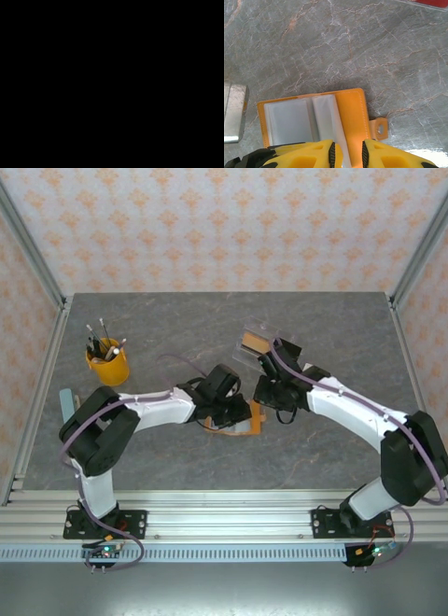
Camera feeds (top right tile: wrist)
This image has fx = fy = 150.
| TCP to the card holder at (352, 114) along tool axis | 8.4 cm |
